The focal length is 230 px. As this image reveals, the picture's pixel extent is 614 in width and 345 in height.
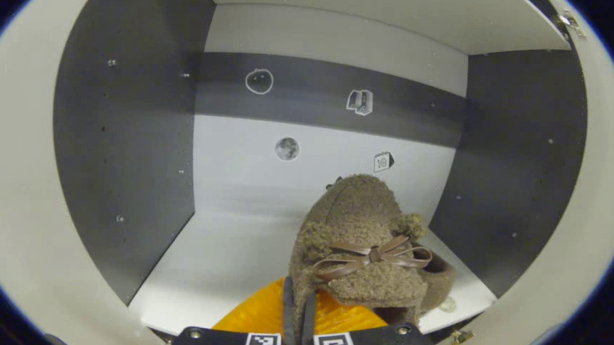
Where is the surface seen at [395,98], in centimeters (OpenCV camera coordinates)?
(14.7, -13.5, 33.6)

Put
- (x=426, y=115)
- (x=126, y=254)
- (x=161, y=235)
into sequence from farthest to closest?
(x=426, y=115) → (x=161, y=235) → (x=126, y=254)

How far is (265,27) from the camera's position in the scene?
271mm

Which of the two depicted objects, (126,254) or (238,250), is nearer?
(126,254)

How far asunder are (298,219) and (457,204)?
330mm

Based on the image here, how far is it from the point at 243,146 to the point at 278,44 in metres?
0.19

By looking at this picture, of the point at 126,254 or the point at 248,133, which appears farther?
the point at 248,133

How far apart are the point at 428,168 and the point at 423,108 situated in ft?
0.43

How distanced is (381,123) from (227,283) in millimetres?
357

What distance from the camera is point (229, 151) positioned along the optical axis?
33.8cm

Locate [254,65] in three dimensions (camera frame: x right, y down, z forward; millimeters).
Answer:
(-75, -178, 292)

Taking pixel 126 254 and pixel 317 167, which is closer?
pixel 126 254

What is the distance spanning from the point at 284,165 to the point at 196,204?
18.2 cm

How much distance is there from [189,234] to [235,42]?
1.179 ft

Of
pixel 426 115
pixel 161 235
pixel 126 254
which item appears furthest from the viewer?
pixel 426 115

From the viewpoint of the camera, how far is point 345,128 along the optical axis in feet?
1.14

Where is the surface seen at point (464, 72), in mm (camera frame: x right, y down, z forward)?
(329, -226, 340)

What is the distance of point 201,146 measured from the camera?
1.080ft

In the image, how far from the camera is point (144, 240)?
23.0cm

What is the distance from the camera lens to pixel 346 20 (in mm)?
274

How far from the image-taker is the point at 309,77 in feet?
1.01

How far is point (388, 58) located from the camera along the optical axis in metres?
0.31

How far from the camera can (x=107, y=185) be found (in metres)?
0.15
